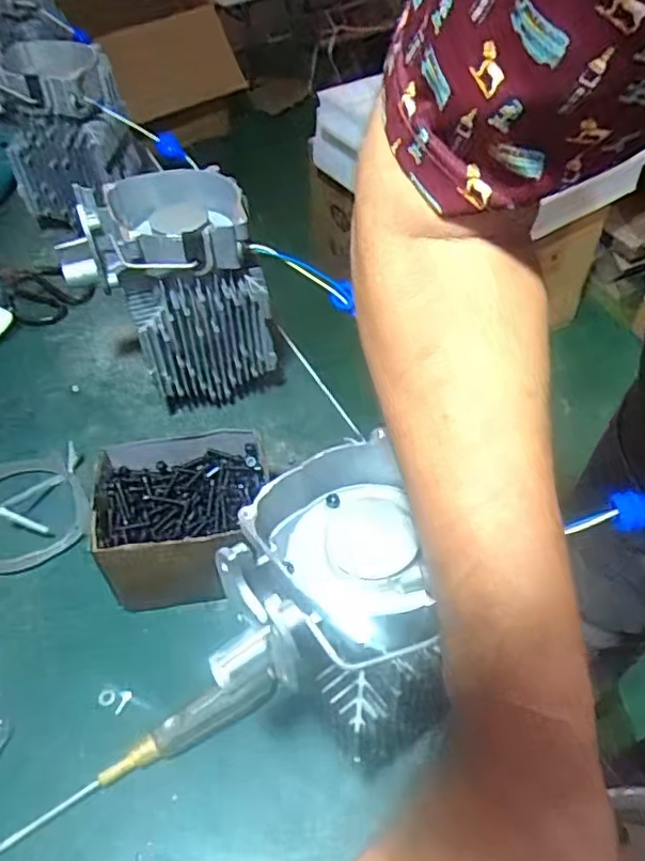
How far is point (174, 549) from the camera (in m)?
0.501
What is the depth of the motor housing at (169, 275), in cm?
63.0
